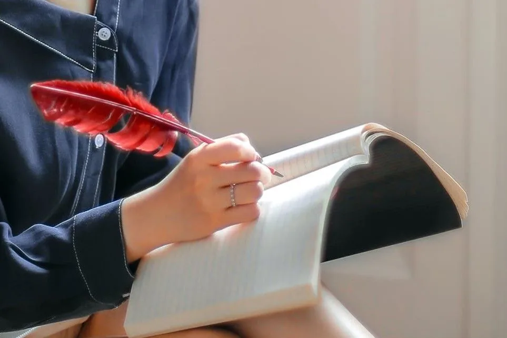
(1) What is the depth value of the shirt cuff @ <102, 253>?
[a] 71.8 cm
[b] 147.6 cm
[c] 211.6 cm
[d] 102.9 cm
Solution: [a] 71.8 cm
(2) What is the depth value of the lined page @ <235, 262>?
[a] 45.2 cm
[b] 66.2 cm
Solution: [b] 66.2 cm
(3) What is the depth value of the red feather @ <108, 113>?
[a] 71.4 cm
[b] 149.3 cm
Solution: [a] 71.4 cm
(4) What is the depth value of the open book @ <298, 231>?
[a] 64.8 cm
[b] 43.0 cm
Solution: [a] 64.8 cm
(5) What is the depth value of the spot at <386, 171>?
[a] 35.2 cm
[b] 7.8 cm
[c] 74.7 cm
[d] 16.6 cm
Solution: [c] 74.7 cm
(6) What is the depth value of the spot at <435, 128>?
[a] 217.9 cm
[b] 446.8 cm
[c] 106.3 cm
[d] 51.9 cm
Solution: [c] 106.3 cm
